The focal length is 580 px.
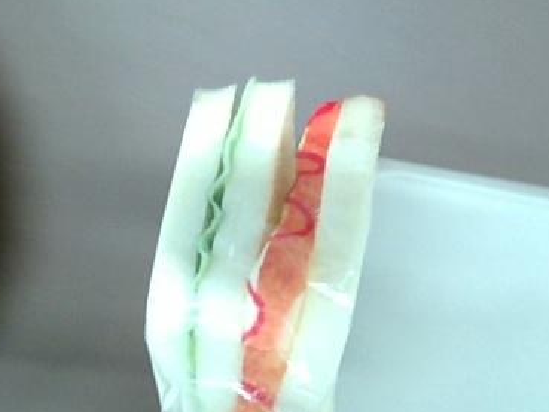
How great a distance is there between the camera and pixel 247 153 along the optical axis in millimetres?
123

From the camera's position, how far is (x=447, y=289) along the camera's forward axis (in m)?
0.305

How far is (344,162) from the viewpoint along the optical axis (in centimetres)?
12.4

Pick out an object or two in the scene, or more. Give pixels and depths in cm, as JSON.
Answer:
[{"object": "sandwich", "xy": [256, 319], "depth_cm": 11.2}]

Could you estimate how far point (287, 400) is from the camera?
11.2 centimetres

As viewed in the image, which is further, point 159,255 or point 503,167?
point 503,167

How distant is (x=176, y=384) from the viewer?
112 mm

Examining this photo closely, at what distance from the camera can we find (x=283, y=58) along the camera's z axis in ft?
0.947

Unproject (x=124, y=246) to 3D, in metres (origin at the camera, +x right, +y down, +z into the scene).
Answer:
(-0.080, 0.022, 0.307)

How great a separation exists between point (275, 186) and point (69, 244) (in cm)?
21.7

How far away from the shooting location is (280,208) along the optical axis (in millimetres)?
123

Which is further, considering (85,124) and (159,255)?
(85,124)

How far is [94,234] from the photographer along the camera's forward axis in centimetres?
30.6

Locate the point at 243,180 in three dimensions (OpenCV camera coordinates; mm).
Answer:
(-6, -5, 120)

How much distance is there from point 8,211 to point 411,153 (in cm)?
21.2

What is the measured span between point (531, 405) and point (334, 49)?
22.3cm

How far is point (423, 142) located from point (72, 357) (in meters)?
0.223
